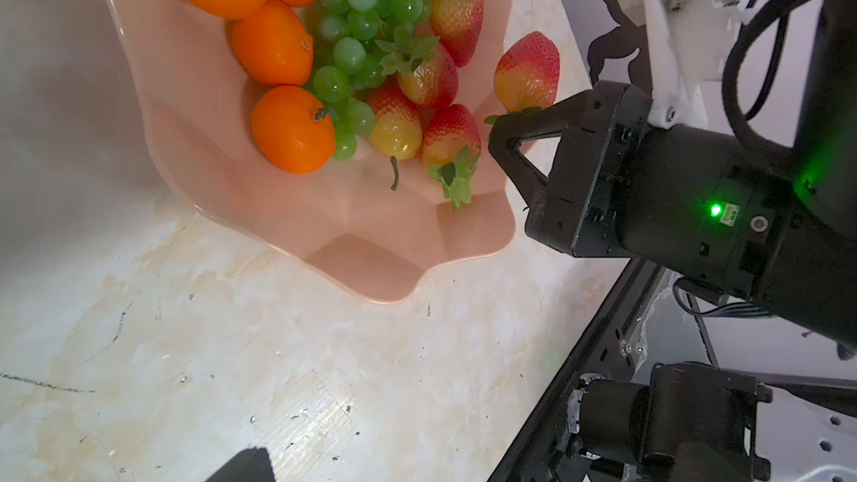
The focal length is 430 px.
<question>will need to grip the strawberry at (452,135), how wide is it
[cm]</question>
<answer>3.7</answer>
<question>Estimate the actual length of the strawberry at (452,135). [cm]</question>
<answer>5.8</answer>
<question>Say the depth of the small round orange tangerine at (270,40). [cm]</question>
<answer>21.3</answer>
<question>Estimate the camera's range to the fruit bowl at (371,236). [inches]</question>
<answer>9.7</answer>
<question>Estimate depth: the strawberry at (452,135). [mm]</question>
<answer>271</answer>
